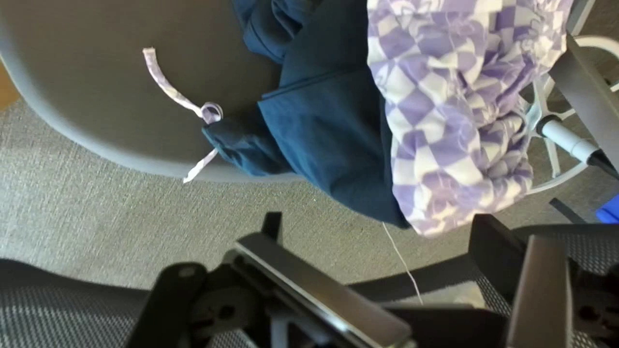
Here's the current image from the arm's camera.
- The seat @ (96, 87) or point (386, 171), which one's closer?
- point (386, 171)
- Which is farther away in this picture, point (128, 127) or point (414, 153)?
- point (128, 127)
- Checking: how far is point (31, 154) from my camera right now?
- 44.4 in
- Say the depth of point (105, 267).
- 57.0 in
